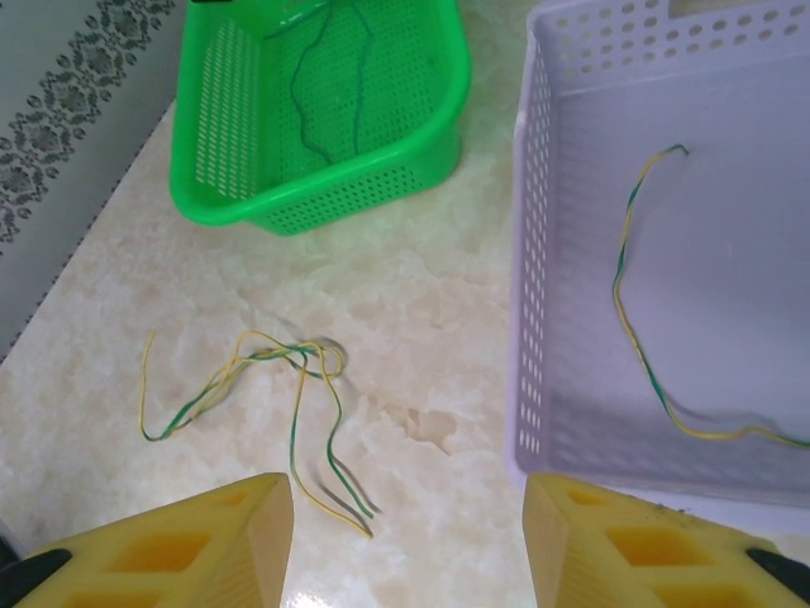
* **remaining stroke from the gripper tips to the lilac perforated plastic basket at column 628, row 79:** 0.365 m
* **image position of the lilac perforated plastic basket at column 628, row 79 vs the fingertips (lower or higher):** higher
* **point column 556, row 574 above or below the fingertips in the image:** below
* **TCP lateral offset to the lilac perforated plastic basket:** 0.179 m right
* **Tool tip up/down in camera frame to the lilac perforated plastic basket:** up
